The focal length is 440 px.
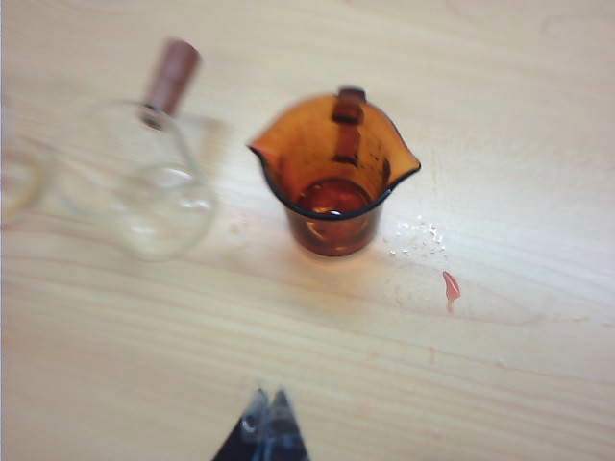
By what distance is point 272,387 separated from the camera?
209 millimetres

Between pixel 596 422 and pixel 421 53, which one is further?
pixel 421 53

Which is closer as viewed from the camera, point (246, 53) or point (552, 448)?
point (552, 448)

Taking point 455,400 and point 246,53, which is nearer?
point 455,400

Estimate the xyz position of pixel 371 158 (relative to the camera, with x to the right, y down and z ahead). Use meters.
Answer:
(0.028, -0.033, 0.207)

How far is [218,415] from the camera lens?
0.207 metres

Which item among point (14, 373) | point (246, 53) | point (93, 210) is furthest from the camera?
point (246, 53)

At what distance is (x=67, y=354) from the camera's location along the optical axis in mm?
221

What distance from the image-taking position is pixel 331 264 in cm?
22.8

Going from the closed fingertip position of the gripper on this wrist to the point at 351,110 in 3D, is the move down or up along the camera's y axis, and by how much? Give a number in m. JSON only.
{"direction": "up", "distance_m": 0.090}

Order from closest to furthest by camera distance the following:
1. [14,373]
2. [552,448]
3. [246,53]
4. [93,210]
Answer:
[552,448] < [14,373] < [93,210] < [246,53]

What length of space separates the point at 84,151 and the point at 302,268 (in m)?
0.150

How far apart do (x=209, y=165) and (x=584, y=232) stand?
20.5cm

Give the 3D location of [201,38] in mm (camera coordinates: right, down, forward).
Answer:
(-73, -124, 285)

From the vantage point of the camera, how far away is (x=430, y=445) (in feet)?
0.645

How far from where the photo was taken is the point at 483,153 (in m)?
0.245

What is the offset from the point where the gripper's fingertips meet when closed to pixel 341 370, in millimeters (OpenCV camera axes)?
(23, 31, 114)

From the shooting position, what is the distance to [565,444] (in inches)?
7.62

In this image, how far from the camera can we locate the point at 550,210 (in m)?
0.231

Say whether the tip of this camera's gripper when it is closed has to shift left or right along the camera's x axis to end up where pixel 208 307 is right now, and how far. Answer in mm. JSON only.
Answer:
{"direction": "left", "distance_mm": 45}

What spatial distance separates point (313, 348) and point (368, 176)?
0.091 m

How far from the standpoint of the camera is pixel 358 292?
222mm

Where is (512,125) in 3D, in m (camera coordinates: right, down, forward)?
(0.113, -0.059, 0.250)

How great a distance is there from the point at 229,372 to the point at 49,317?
0.328 feet

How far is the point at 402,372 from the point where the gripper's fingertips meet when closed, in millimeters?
127

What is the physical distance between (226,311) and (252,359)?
0.028 meters

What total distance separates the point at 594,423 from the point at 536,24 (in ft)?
0.749
